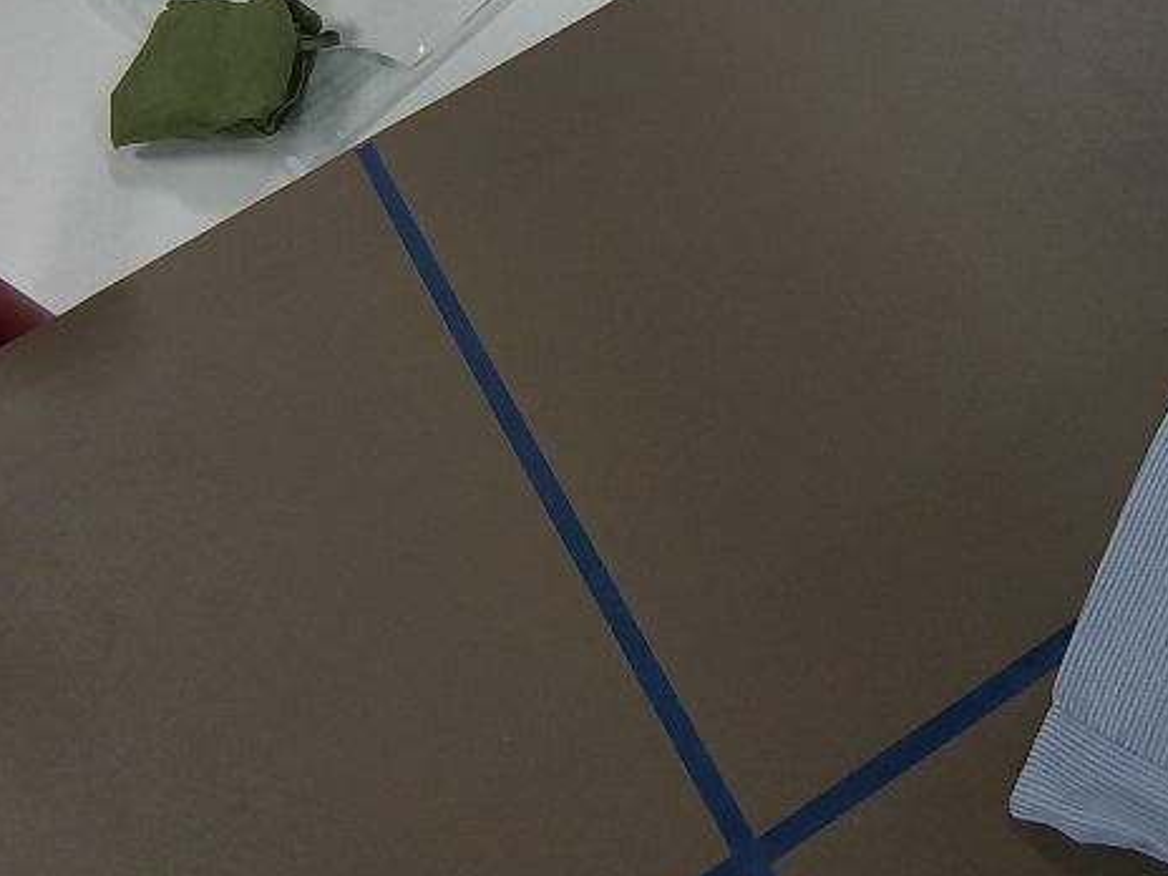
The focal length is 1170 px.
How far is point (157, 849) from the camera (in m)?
0.463
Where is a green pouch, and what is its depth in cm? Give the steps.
Position in the image: (217, 69)
Opposite edges: (127, 72), (313, 59)
Apparent size = sqrt((313 - 127)^2 + (72 - 59)^2) = 186 px
Physical size: about 12.6 cm
Distance = focal length * physical size / apparent size = 1170 * 12.6 / 186 = 79.3 cm
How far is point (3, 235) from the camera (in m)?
0.765
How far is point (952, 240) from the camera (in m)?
0.536
